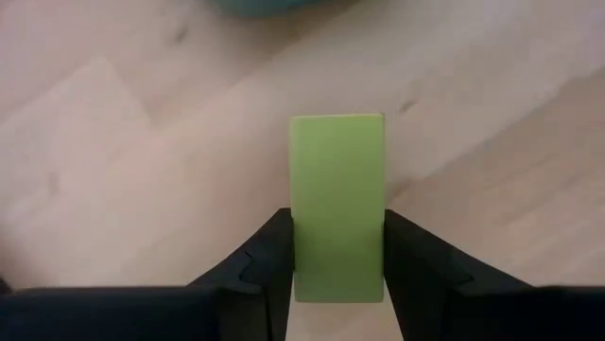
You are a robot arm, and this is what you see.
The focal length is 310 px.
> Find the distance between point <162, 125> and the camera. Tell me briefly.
The depth of point <162, 125> is 6.1 inches.
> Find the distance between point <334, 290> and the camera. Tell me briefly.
The depth of point <334, 290> is 3.8 inches.
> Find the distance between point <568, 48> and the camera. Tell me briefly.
The depth of point <568, 48> is 6.2 inches.
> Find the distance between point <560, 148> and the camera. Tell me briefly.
The depth of point <560, 148> is 6.5 inches.
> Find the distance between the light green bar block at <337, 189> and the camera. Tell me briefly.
The depth of the light green bar block at <337, 189> is 3.6 inches.
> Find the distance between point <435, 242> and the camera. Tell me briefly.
The depth of point <435, 242> is 3.0 inches.
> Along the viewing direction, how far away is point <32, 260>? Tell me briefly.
Point <32, 260> is at a depth of 6.3 inches.
